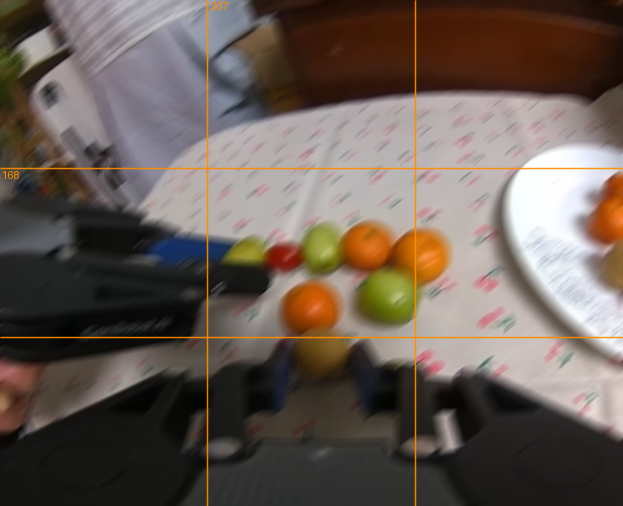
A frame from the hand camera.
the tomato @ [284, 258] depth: 22.2 centimeters
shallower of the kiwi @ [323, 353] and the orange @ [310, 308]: the kiwi
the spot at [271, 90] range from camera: 58.8 centimeters
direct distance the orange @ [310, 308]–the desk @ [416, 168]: 15.9 centimeters
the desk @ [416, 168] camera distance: 26.4 centimeters
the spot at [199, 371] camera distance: 19.3 centimeters
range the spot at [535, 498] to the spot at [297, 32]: 46.4 centimeters
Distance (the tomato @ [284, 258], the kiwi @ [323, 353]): 9.7 centimeters
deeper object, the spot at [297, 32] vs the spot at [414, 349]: the spot at [297, 32]
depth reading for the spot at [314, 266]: 20.8 centimeters
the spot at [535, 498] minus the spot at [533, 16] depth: -19.9 centimeters
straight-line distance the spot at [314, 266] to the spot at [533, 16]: 35.2 centimeters
